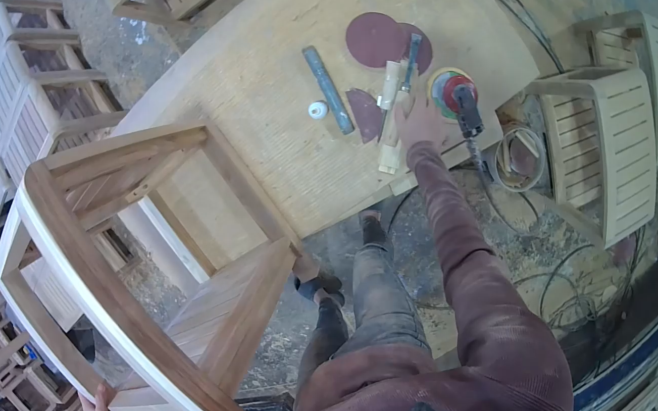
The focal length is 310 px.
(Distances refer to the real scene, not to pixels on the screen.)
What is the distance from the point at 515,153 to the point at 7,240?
1.219m

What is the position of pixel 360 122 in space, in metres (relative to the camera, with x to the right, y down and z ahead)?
(0.070, -0.171, 0.637)

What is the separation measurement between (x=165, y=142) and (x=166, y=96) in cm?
26.1

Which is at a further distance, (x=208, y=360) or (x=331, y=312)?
(x=331, y=312)

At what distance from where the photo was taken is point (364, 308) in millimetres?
610

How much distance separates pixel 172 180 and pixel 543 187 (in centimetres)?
135.4

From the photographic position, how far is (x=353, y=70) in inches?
23.91

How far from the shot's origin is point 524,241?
1.151 m

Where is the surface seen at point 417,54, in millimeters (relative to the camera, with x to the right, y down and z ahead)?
(193, -305, 572)

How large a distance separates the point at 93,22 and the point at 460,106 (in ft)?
5.226

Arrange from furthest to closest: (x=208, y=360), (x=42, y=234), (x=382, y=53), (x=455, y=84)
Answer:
(x=382, y=53) → (x=455, y=84) → (x=208, y=360) → (x=42, y=234)

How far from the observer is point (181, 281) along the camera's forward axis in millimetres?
824

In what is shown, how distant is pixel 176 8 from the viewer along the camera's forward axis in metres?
0.855

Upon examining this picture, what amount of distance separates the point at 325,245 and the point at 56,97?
1436mm

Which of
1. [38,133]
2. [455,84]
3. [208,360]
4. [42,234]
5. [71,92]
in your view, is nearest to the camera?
[42,234]

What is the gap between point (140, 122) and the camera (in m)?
0.685

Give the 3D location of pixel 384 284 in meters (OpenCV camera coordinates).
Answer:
(0.121, 0.165, 0.636)

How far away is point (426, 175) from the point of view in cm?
47.4

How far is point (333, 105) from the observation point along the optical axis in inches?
24.18

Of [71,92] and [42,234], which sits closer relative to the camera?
[42,234]

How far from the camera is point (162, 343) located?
11.04 inches

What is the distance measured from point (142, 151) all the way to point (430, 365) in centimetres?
57.1

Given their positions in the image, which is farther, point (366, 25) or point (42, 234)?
point (366, 25)
